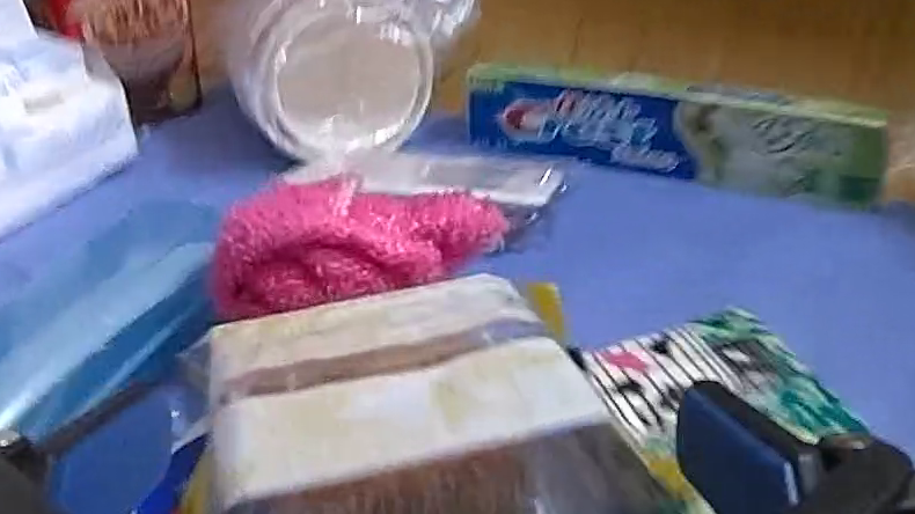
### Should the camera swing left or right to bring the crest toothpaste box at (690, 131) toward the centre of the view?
right

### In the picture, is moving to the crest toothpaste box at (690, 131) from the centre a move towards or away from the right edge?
towards

